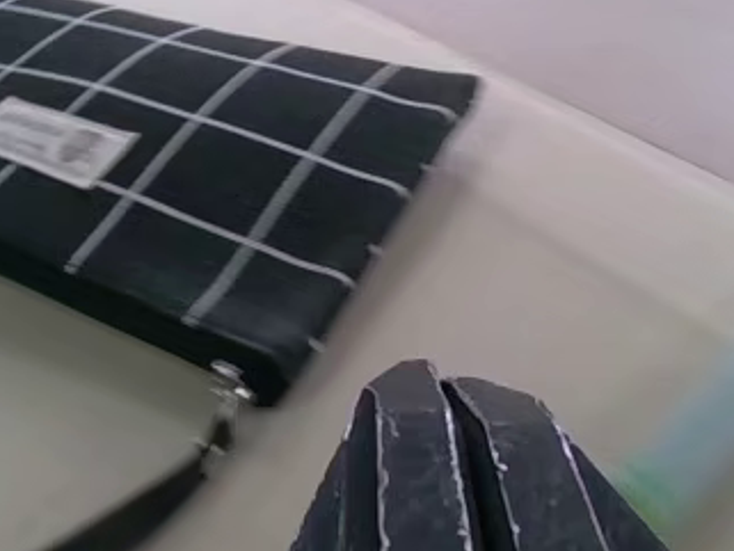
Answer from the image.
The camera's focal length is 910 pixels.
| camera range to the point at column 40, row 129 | 25 cm |
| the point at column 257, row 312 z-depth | 20 cm |
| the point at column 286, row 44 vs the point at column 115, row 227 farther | The point at column 286, row 44 |
